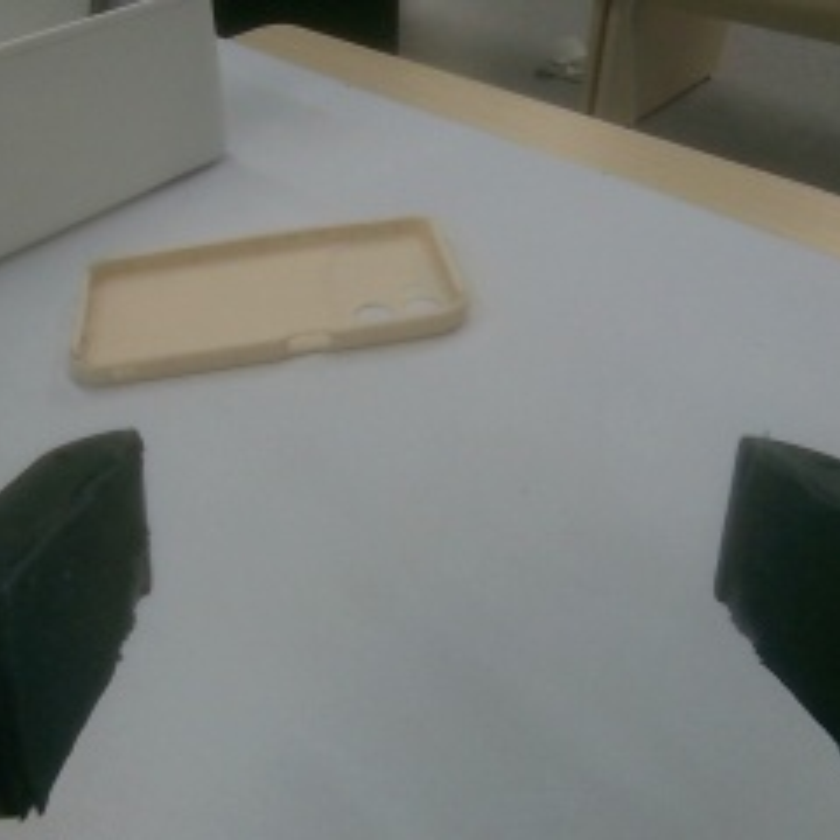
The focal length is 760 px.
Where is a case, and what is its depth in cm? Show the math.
Pixel: (267, 299)
Edges: (79, 326), (456, 270)
Span in pixels = √((456 - 79)² + (326 - 270)²) = 381 px
Actual span ≈ 16.9 cm
Depth = focal length × actual span / span in pixels = 760 × 16.9 / 381 = 33.7 cm
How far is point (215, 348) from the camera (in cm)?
30.7
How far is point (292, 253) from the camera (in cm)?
36.8
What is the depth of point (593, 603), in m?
0.23
